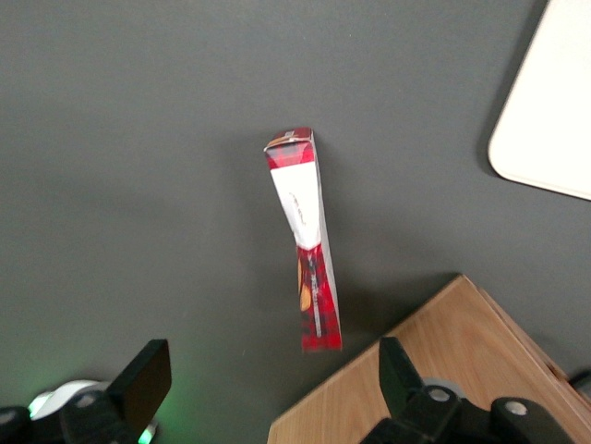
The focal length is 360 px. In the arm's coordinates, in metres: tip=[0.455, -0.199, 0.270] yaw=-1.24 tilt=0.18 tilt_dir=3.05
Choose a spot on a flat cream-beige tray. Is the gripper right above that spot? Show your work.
Flat cream-beige tray: at (554, 121)
Spot straight below the gripper: (296, 229)
Offset right in the picture ≈ 0.257 m
Offset up in the picture ≈ 0.083 m
Picture right, in the arm's axes = (cos(yaw), sin(yaw)) = (cos(-1.24), sin(-1.24)) = (0.325, -0.946)
Picture up, in the arm's axes = (-sin(yaw), cos(yaw)) = (0.946, 0.325)
Move = offset right × picture right + offset up × picture up = 0.257 × (0.325, -0.946) + 0.083 × (0.946, 0.325) = (0.162, -0.216) m
Target = tip + move = (0.455, -0.199) + (0.162, -0.216) = (0.617, -0.415) m
Distance to move = √(0.162² + (-0.216)²) = 0.270 m
Lined up (within 0.02 m)? 0.270 ≥ 0.02, so no
